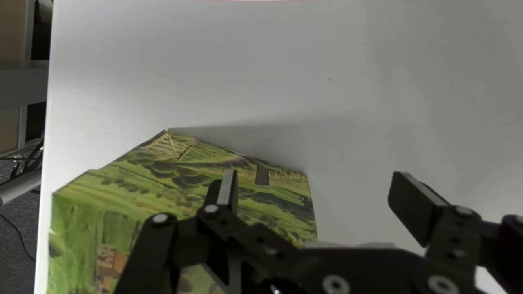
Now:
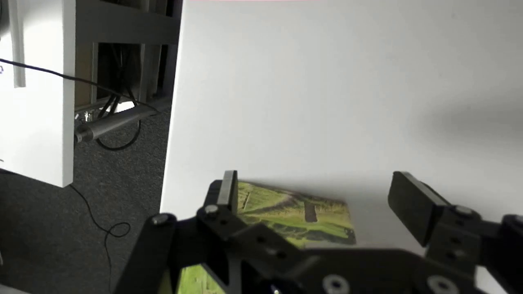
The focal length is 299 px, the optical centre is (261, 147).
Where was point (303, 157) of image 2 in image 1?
out of view
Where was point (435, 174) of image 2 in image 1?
out of view
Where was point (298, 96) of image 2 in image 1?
hidden
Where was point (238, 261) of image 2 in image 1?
on the gripper
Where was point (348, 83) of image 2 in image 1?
hidden
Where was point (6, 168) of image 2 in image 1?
out of view
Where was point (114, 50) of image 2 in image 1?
hidden
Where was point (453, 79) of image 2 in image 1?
hidden
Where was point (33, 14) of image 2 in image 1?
out of view
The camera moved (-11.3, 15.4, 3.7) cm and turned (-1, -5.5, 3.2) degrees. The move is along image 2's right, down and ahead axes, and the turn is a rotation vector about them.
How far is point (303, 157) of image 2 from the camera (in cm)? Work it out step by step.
Match in image 1: out of view, so can't triangulate
Depth ≈ 29.3 cm
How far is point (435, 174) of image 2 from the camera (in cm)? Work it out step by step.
Match in image 1: out of view, so can't triangulate
Depth ≈ 27.9 cm
